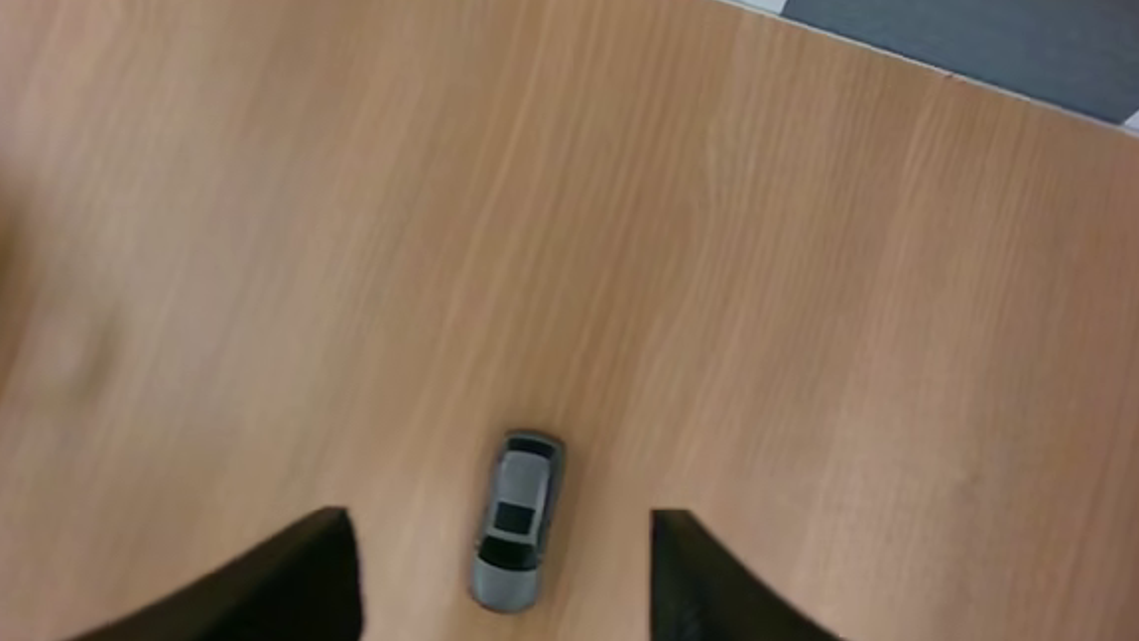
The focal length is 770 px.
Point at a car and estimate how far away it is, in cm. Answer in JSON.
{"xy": [526, 483], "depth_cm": 28.5}
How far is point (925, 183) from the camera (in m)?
0.326
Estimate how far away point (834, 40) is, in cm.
32.9
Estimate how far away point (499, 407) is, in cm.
30.7
